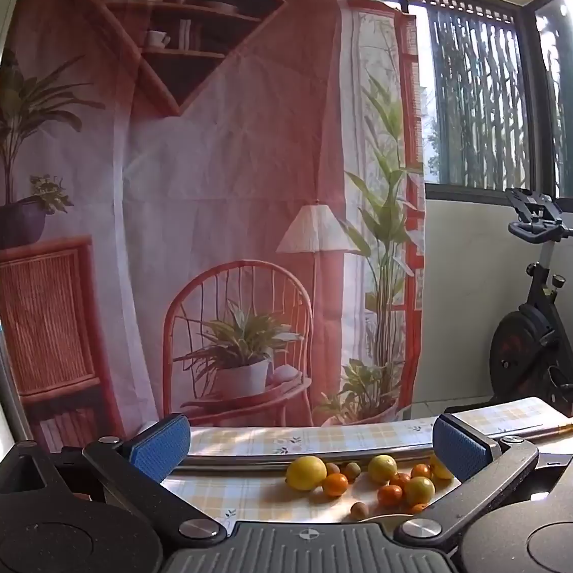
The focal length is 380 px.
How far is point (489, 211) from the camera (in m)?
1.563
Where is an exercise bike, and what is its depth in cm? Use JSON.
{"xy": [531, 361], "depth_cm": 128.2}
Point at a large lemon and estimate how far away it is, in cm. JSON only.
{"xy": [306, 472], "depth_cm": 54.1}
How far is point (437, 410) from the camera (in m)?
1.732
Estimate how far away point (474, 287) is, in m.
1.647
